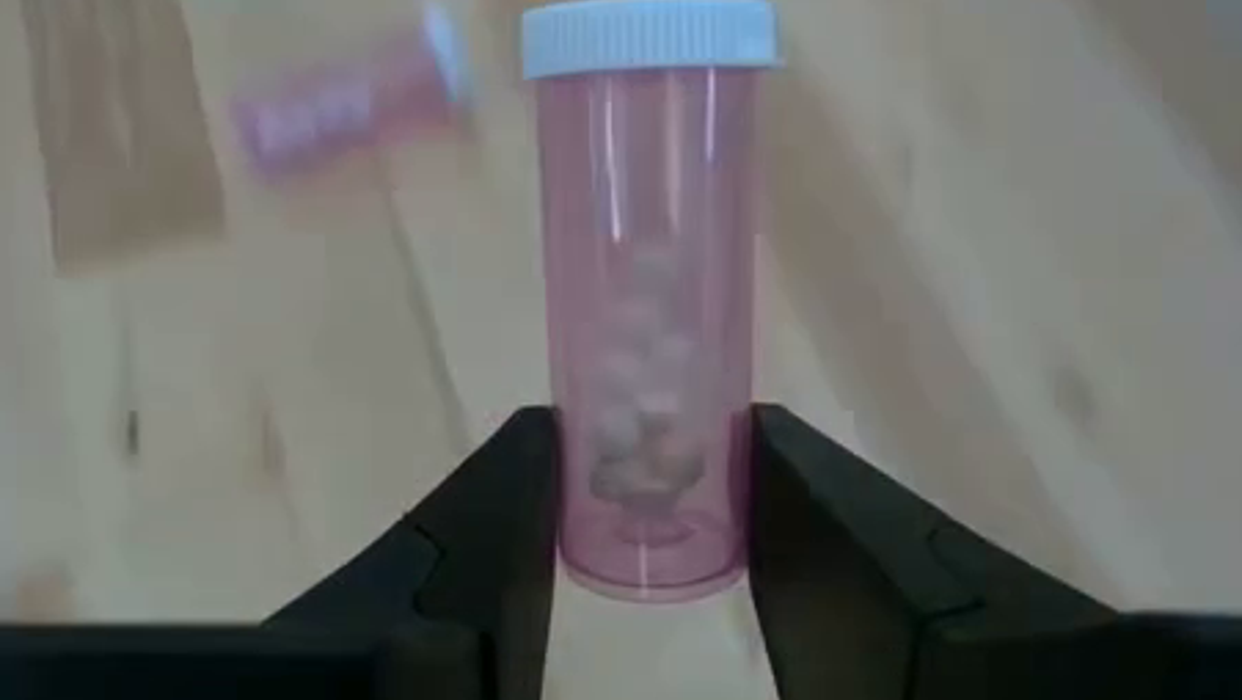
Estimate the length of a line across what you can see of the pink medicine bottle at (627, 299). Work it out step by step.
Actual size ≈ 2.3 cm
Endpoints: (546, 305), (752, 290)
Size in pixels = √((752 − 546)² + (305 − 290)²) = 207 px
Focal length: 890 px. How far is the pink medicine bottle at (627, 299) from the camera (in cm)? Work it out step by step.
Depth = focal length × actual size ÷ size in pixels = 890 × 2.3 ÷ 207 = 9.9 cm
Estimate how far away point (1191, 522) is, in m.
0.207
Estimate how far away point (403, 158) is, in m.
0.250
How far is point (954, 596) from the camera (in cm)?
6.2
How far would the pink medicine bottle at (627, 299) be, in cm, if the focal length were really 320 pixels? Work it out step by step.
Depth = focal length × actual size ÷ size in pixels = 320 × 2.3 ÷ 207 = 3.6 cm
